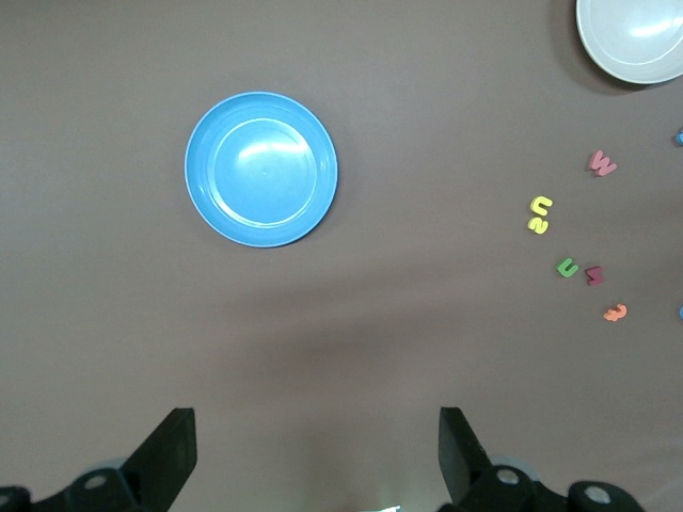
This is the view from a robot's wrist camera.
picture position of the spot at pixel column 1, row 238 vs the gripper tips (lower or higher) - Higher.
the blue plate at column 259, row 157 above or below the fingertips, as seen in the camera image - Above.
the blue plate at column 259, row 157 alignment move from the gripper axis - Left 0.103m and up 0.165m.
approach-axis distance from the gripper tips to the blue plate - 0.398m.
